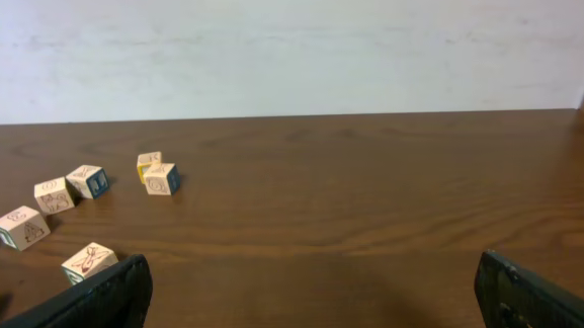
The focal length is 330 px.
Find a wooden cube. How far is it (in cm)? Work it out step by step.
Position in the image: (54, 197)
Edges: (48, 181), (58, 211)
Size in pixels = √((58 - 48)² + (211 - 181)²) = 32 px
Real size ≈ 3.6 cm
Distance from the camera = focal length · real size / size in pixels = 330 · 3.6 / 32 = 37.1 cm
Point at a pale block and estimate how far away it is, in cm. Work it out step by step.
Position in the image: (88, 179)
Edges: (79, 166), (99, 196)
Size in pixels = √((99 - 79)² + (196 - 166)²) = 36 px
Real size ≈ 4.3 cm
Distance from the camera = focal length · real size / size in pixels = 330 · 4.3 / 36 = 39.4 cm
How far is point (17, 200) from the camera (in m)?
0.400
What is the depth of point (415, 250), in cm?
32.3
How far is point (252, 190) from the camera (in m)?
0.413
